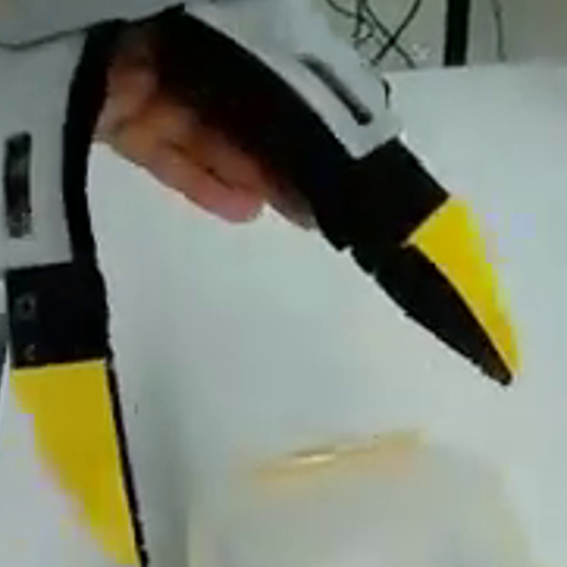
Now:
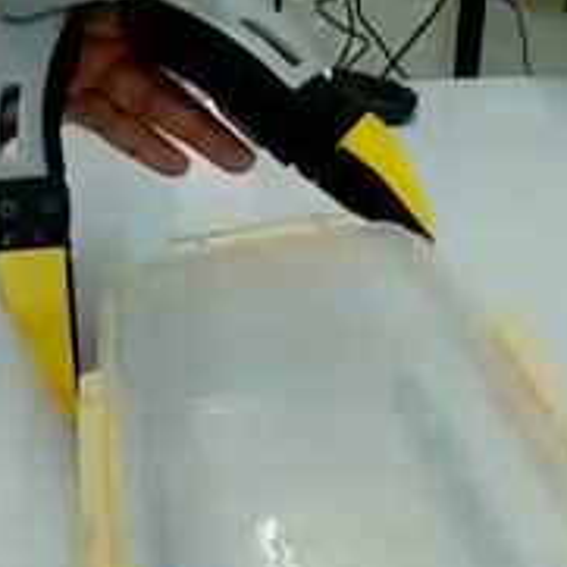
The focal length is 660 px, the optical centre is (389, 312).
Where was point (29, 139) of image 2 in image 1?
moved
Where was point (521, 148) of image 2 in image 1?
[469, 125]
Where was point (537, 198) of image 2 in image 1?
[470, 164]
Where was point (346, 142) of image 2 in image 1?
moved
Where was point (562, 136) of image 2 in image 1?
[506, 114]
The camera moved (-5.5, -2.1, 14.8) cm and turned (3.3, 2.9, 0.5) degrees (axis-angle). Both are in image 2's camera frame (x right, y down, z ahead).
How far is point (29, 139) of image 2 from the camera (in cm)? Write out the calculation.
Same point in image 1: it moved, so can't triangulate
Estimated depth ≈ 16.7 cm
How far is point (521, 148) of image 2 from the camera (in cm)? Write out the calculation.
Same point in image 1: (469, 125)
Lens distortion: too large to triangulate
Estimated depth ≈ 47.4 cm
